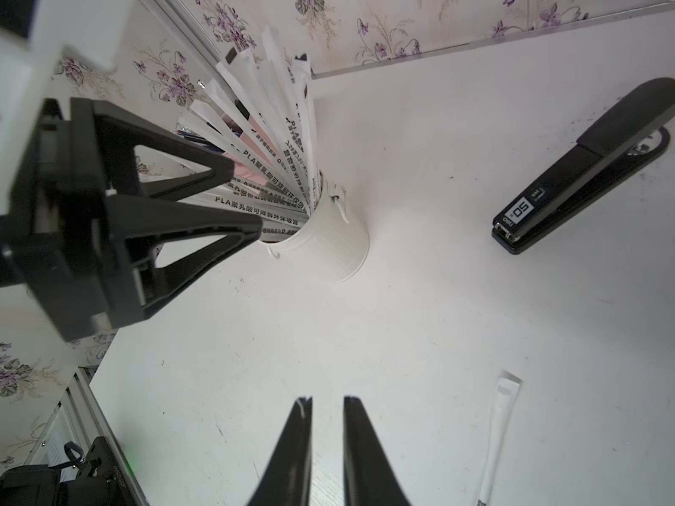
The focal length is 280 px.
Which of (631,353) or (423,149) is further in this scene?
(423,149)

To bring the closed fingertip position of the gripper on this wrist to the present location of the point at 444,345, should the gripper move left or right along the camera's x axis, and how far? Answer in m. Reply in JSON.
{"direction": "right", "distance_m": 0.106}

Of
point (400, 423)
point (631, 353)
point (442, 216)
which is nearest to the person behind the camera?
point (631, 353)

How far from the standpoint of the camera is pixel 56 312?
11.0 centimetres

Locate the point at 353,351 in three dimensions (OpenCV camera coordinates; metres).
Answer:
(0.017, 0.103, 0.319)

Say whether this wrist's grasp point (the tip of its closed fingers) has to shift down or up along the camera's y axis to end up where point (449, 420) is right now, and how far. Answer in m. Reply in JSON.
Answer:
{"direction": "down", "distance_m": 0.087}

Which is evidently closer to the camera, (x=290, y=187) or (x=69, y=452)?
(x=290, y=187)

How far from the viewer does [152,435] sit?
0.417m

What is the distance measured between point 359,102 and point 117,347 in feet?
2.104

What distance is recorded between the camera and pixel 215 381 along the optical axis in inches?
15.60

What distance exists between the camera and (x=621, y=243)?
248 mm

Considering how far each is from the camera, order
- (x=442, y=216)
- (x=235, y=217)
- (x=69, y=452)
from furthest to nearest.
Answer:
(x=69, y=452) → (x=442, y=216) → (x=235, y=217)

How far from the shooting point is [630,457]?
0.203 m

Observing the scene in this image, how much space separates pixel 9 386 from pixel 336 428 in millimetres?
677

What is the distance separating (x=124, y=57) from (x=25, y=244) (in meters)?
0.681

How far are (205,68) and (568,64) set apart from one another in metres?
0.718

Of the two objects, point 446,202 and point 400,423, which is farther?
point 446,202

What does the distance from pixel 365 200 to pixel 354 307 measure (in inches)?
5.43

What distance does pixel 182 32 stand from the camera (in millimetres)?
615

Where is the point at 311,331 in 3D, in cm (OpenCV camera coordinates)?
(-3.3, 9.1, 35.3)

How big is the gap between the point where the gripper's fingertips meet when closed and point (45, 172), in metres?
0.142

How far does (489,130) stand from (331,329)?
28.8 cm

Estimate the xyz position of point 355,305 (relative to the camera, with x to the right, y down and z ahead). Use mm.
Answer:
(20, 58, 338)

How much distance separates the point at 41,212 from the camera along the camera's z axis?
10.1cm

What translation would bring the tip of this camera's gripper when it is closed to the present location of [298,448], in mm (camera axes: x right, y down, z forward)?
(-5, -4, -24)

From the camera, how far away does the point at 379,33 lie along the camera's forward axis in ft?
1.575

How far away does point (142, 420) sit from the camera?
0.438m
